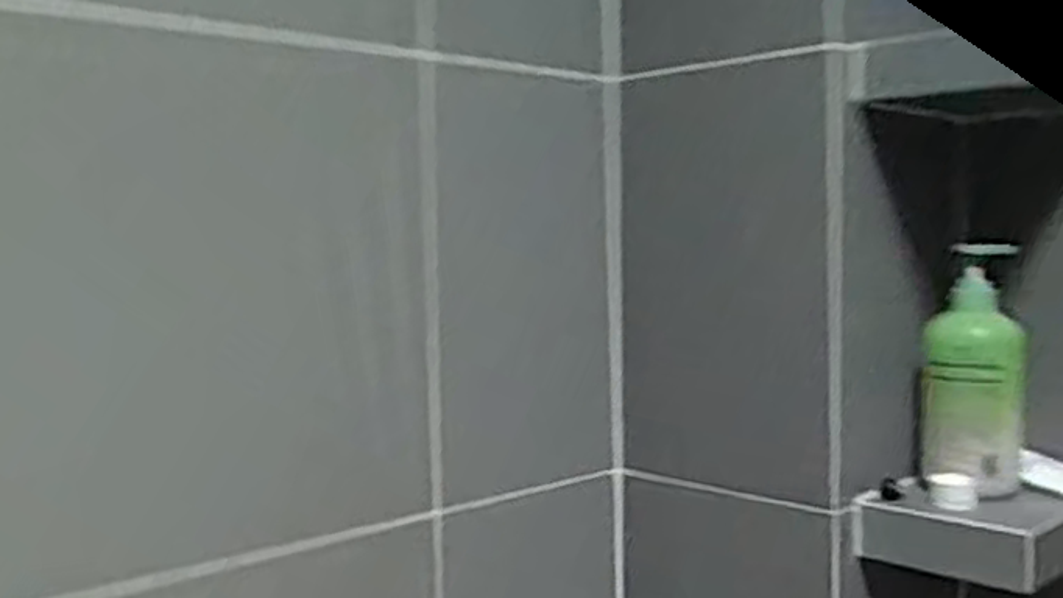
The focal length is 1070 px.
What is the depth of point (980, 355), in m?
0.925
